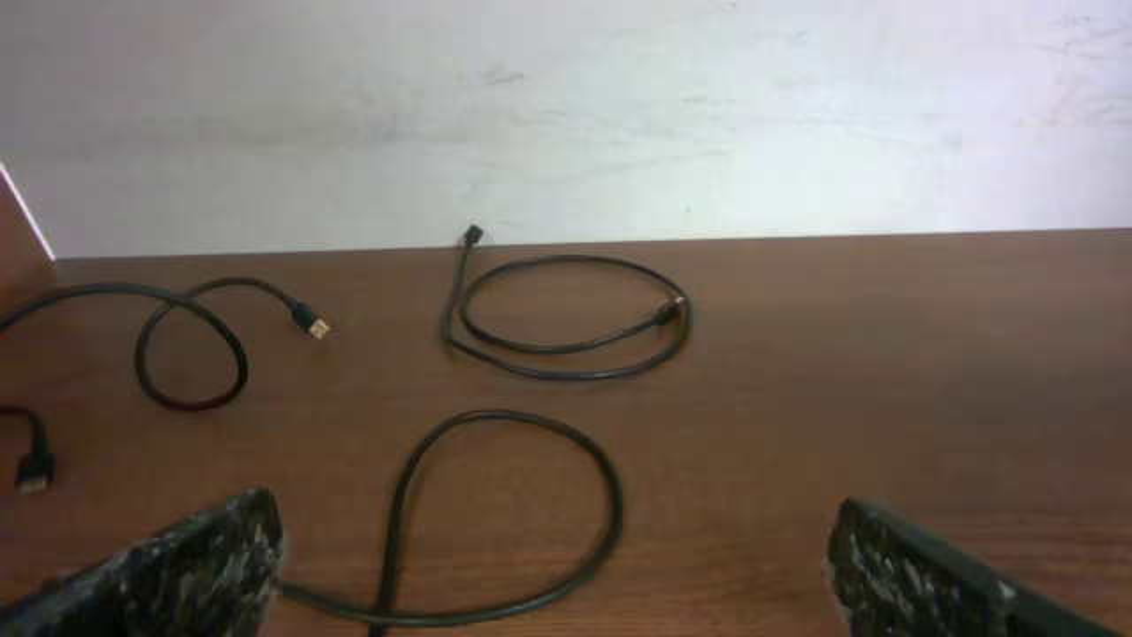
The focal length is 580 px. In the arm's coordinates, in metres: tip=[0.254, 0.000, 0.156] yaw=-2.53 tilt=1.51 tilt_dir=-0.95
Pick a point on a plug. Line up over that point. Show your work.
Plug: pixel (305, 315)
Spot straight below the gripper: below the image
Gap right in the image ≈ -0.221 m
Gap up in the image ≈ 0.338 m
Image right, in the arm's axes = (cos(yaw), sin(yaw)) = (cos(-2.53), sin(-2.53)) = (-0.819, -0.574)
Image up, in the arm's axes = (-sin(yaw), cos(yaw)) = (0.574, -0.819)
Move = gap right × image right + gap up × image up = -0.221 × (-0.819, -0.574) + 0.338 × (0.574, -0.819) = (0.375, -0.150) m
Goal = tip + move = (0.254, 0.000) + (0.375, -0.150) = (0.629, -0.150) m
Distance to move = √(0.375² + (-0.150)²) = 0.404 m
Already lined up (within 0.02 m)? 0.404 ≥ 0.02, so no
